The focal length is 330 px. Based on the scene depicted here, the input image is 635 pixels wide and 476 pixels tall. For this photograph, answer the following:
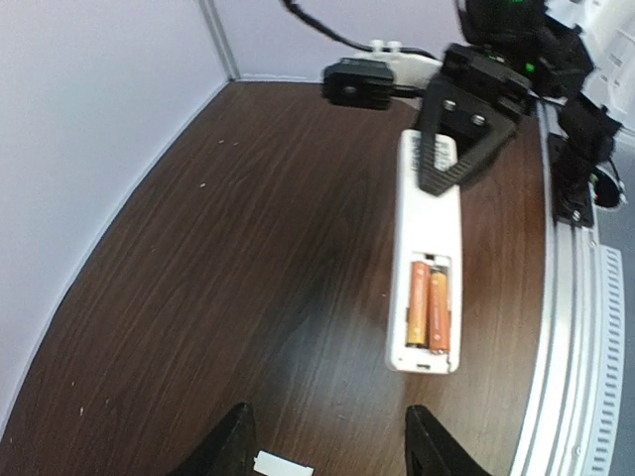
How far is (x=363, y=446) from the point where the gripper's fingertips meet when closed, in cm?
25.8

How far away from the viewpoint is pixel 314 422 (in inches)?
12.62

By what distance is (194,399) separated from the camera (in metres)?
0.350

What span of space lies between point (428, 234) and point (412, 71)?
0.134 m

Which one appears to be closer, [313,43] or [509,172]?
[509,172]

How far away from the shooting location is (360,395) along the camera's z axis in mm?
330

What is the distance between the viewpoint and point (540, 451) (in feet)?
0.843

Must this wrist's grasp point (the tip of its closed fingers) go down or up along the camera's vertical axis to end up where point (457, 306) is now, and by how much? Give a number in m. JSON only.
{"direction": "up", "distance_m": 0.023}

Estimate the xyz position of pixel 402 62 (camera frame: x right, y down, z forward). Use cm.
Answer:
(5.7, -13.8, 22.0)

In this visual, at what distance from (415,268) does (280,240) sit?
305 millimetres

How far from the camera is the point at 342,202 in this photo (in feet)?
1.539

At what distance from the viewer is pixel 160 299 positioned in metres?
0.431

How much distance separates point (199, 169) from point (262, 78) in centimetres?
31.0

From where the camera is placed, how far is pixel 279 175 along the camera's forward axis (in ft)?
1.709

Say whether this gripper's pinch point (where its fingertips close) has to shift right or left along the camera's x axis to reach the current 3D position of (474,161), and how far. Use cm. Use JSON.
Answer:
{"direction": "right", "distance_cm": 8.8}

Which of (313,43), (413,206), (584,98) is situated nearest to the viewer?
(413,206)

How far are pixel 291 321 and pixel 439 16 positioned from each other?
57.4cm

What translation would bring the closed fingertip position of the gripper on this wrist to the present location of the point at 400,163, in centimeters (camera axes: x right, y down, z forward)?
(4.5, -10.5, 10.6)

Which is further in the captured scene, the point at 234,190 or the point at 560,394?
the point at 234,190

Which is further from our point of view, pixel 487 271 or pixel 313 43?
pixel 313 43

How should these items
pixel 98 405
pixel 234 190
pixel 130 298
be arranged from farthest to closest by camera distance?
pixel 234 190, pixel 130 298, pixel 98 405

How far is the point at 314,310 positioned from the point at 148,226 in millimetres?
331

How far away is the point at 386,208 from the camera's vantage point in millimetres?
452

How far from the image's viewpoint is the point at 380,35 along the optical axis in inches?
22.36

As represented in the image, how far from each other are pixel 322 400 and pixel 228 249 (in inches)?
9.58

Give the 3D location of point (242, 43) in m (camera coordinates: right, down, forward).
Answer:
(-0.203, -0.499, 0.694)

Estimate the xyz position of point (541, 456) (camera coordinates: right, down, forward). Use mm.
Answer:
(226, 219, 254)
